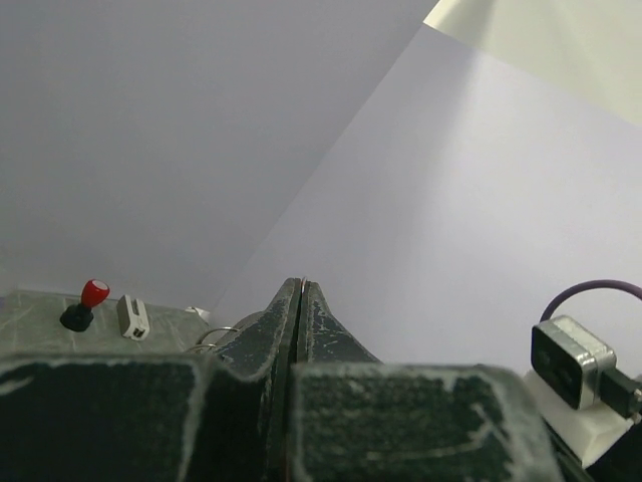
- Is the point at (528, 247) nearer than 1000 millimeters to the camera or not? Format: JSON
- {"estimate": true}
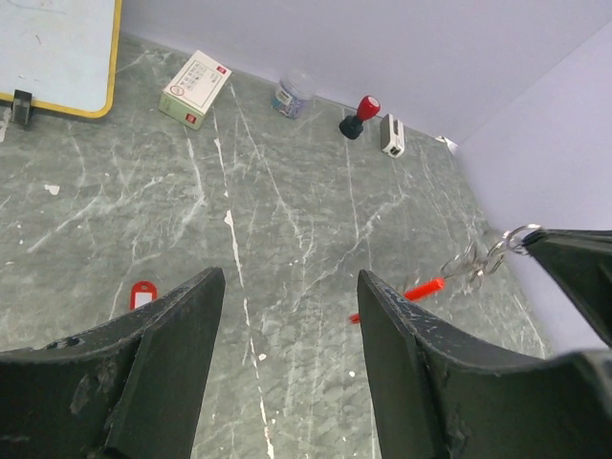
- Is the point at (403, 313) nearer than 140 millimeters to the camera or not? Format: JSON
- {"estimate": true}
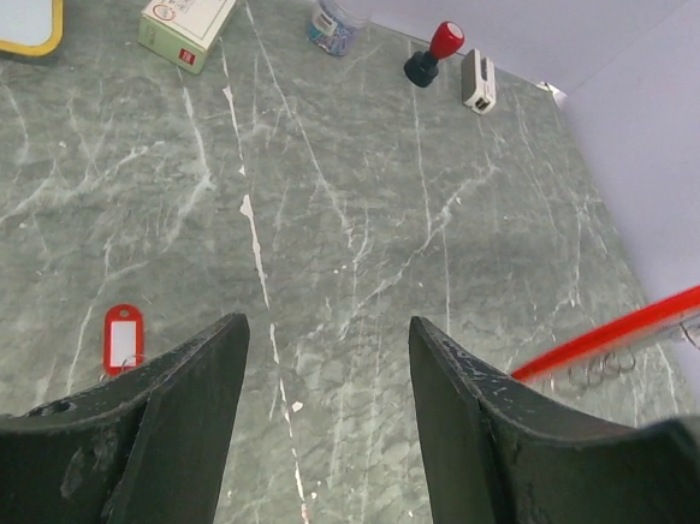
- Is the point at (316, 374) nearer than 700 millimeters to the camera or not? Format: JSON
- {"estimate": true}
